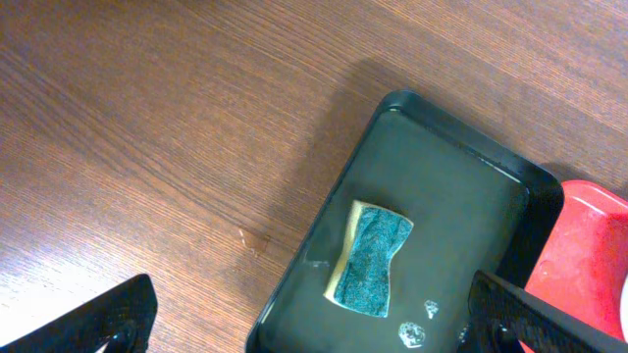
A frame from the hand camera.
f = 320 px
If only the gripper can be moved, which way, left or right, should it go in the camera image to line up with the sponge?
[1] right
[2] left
1
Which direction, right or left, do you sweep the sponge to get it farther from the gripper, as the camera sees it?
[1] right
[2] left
1
